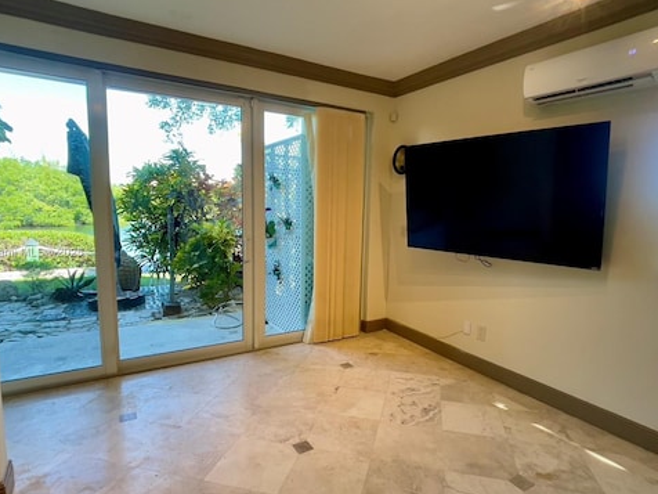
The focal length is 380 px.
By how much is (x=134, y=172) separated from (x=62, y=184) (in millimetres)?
473

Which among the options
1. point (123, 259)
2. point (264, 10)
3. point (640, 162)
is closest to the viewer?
point (640, 162)

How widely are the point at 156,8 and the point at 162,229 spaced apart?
5.16 feet

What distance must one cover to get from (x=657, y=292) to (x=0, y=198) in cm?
417

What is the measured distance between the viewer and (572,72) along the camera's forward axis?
2.27 m

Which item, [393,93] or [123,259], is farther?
[393,93]

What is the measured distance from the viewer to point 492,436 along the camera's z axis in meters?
2.26

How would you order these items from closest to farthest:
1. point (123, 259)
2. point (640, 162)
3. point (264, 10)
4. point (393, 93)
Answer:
1. point (640, 162)
2. point (264, 10)
3. point (123, 259)
4. point (393, 93)

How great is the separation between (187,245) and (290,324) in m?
1.28

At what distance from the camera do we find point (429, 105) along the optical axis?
11.5 ft

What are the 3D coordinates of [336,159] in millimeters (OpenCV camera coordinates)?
(86, -841, 3676)

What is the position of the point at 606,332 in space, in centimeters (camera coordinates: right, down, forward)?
(176, 54, 230)

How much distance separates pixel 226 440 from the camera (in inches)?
88.9

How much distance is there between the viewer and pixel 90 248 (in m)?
2.96

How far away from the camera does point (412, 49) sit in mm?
3063

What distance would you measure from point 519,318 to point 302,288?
6.67 ft

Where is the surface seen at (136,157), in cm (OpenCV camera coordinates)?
(-150, -70, 305)

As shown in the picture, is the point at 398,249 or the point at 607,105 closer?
the point at 607,105

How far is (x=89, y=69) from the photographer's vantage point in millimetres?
2822

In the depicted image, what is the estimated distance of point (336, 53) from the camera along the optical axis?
3222 mm

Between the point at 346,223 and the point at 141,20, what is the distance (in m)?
2.29

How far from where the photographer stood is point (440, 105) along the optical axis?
3.39m

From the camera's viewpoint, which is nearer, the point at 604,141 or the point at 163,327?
the point at 604,141
